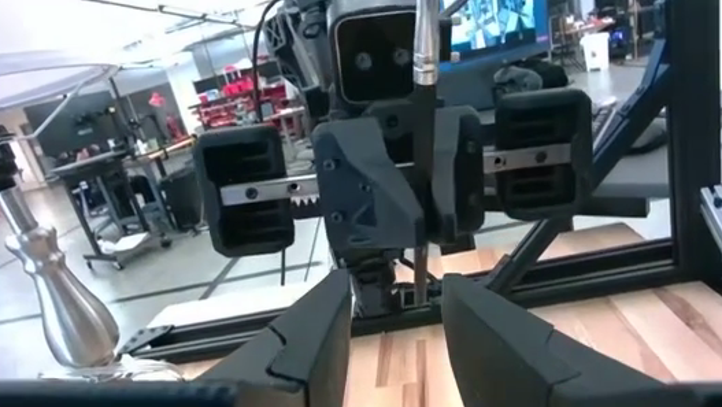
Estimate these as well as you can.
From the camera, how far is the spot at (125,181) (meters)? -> Approximately 4.076 m
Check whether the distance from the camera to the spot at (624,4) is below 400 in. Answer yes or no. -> Yes
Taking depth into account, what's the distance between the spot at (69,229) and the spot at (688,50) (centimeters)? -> Approximately 572.6 cm
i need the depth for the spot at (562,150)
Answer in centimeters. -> Approximately 21.8 cm
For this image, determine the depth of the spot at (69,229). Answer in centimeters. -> Approximately 487.5 cm
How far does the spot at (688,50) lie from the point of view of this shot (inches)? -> Approximately 16.2 in
